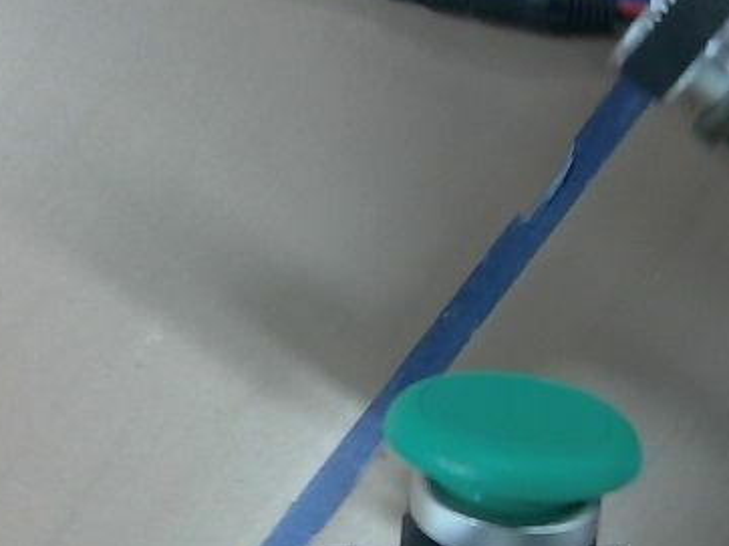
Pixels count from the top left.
depth difference (the point at x=651, y=170 farther than the green cap at x=508, y=446):
96 mm
distance from camera to the point at x=297, y=414:
246 mm
the point at x=429, y=520 camera distance:
139 mm
the point at x=170, y=532 z-depth:
250 mm
the point at x=188, y=464 depth from viewpoint:
249 mm
the point at x=717, y=536 depth:
237 mm
estimated depth of the point at x=148, y=142:
248 mm
